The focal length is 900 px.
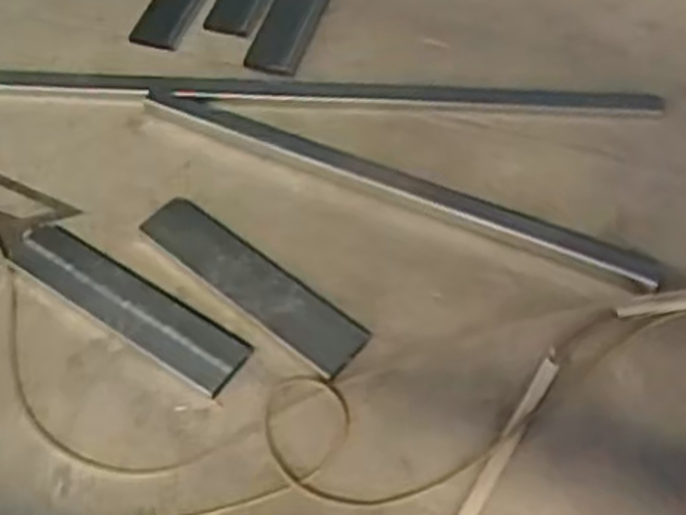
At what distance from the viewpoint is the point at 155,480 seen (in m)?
1.284

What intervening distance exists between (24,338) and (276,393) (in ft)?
1.391

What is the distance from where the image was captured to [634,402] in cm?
136.5

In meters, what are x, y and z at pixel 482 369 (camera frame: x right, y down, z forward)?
(0.213, 0.171, 1.390)

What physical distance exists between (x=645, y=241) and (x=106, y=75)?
1.045 m

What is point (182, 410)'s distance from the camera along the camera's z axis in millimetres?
1340

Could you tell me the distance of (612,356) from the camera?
140.1cm

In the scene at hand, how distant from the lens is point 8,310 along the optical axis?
144.7 centimetres

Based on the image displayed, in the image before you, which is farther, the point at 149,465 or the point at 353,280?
the point at 353,280

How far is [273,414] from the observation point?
1341 mm

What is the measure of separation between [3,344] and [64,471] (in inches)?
9.89

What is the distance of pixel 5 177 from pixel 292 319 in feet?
1.939

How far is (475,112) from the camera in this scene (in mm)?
1692

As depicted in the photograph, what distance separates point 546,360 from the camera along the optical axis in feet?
4.567

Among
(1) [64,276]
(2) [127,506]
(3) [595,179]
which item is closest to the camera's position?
(2) [127,506]

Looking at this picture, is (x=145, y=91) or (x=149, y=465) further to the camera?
(x=145, y=91)

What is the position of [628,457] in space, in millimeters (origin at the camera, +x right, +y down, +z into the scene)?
(408, 286, 1315)

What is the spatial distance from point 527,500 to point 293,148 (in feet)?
2.412

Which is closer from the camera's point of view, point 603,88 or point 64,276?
point 64,276

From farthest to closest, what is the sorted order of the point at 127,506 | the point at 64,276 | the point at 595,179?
the point at 595,179 > the point at 64,276 > the point at 127,506

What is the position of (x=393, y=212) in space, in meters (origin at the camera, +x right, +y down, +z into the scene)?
(0.088, -0.079, 1.580)

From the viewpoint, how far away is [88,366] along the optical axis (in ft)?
4.590

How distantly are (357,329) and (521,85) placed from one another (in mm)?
625
